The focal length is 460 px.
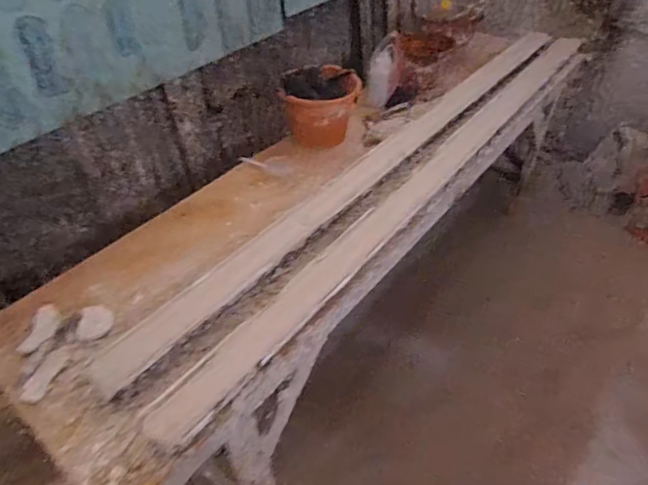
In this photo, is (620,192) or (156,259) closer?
(156,259)

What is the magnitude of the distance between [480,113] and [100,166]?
53.79 inches

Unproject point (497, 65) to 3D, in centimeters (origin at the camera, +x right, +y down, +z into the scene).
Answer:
(73.2, -74.6, 192.3)

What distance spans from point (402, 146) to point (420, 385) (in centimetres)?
106.5

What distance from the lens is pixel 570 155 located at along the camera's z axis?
8.276 ft

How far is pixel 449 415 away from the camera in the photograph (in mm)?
1830

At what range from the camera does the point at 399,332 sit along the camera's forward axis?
6.892 feet

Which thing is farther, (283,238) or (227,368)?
(283,238)

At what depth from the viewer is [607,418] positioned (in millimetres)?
1703

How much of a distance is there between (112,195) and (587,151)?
2.360 metres

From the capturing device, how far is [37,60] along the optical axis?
1285mm

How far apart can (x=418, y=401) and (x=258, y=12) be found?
1698 millimetres

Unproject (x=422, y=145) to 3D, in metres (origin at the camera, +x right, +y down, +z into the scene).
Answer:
(0.329, -0.324, 1.522)

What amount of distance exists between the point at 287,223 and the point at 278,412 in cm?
45.6

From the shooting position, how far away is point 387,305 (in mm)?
2152

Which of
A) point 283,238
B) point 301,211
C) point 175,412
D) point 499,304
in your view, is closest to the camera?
point 175,412

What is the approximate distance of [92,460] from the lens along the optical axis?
0.808 metres

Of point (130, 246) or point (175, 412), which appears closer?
point (175, 412)

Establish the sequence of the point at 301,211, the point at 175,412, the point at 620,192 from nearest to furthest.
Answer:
the point at 175,412
the point at 301,211
the point at 620,192

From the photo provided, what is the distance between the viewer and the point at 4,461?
1.630m

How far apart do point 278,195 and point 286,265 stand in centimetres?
27.2

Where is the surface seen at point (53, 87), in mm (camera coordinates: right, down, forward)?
(-794, -456, 1339)

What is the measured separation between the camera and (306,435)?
5.580 feet
